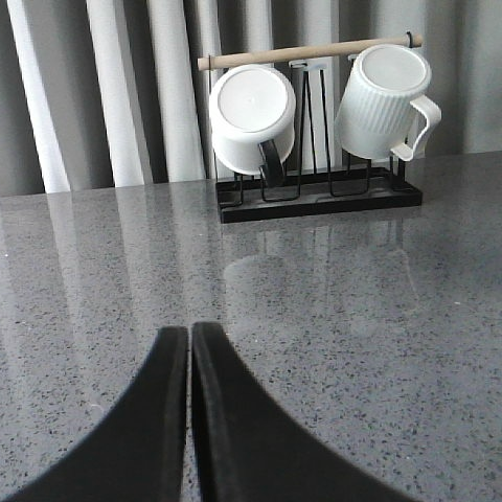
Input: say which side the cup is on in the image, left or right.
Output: Right
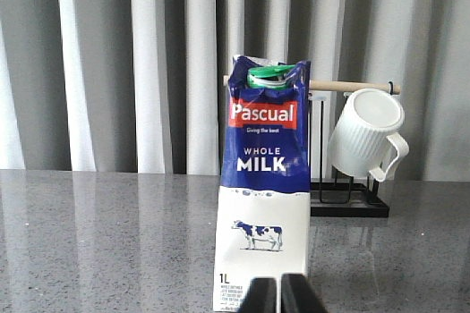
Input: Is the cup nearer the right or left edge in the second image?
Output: Right
